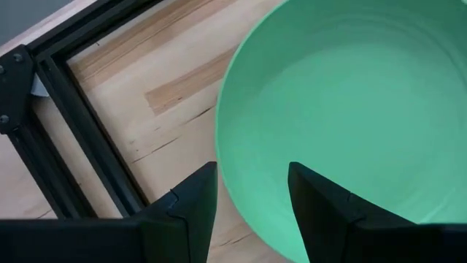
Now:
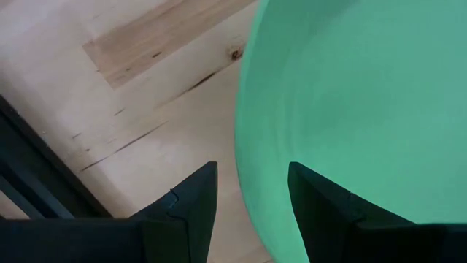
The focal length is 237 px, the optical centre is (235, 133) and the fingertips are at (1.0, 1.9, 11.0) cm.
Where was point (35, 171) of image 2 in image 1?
[111, 160]
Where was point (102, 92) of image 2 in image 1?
[150, 117]
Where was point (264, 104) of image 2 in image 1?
[236, 125]
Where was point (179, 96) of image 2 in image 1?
[189, 121]
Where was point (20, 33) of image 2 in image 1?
[115, 88]
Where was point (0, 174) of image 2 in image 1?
[95, 159]
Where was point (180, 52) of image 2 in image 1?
[192, 97]
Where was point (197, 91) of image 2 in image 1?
[200, 118]
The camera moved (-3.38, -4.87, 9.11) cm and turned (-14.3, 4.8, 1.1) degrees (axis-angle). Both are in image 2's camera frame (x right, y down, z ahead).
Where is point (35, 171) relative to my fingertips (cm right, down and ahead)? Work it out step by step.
Same point in image 1: (111, 160)
Lens distortion: small
Corrected for the turn = (111, 160) rotated by (14.3, -4.8, -1.1) degrees = (84, 103)
Parallax in y = 103 − 171 = -68 px
Pixels from centre = 103 − 133 = -30 px
Depth = (focal length × move down − pixels from centre × move ahead) ÷ parallax = (237 × (-4.87) − (-30) × 9.11) ÷ (-68) = (-1154.19 − (-273.3)) ÷ (-68) = -880.89 ÷ (-68) = 13.0 cm
Right of the camera = (x − centre x) × depth ÷ focal length = (35 − 235) × 13.0 ÷ 237 = -11.0 cm
Down from the camera = (y − centre y) × depth ÷ focal length = (171 − 133) × 13.0 ÷ 237 = 2.1 cm
Offset = (right, down, depth) − fingertips = (-11.0, 2.1, 13.0) − (1.0, 1.9, 11.0) = (-12.0, 0.2, 2.0) cm
Is that point where the fingertips would close? no
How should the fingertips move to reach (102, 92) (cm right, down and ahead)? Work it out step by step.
Same point in image 1: (150, 117)
Lens distortion: small
Corrected for the turn = (150, 117) rotated by (14.3, -4.8, -1.1) degrees = (121, 56)
Parallax in y = 56 − 92 = -36 px
Pixels from centre = 56 − 133 = -77 px
Depth = (focal length × move down − pixels from centre × move ahead) ÷ parallax = (237 × (-4.87) − (-77) × 9.11) ÷ (-36) = (-1154.19 − (-701.47)) ÷ (-36) = -452.72 ÷ (-36) = 12.6 cm
Right of the camera = (x − centre x) × depth ÷ focal length = (102 − 235) × 12.6 ÷ 237 = -7.1 cm
Down from the camera = (y − centre y) × depth ÷ focal length = (92 − 133) × 12.6 ÷ 237 = -2.2 cm
Offset = (right, down, depth) − fingertips = (-7.1, -2.2, 12.6) − (1.0, 1.9, 11.0) = (-8.1, -4.1, 1.6) cm
Is that point where the fingertips would close? no
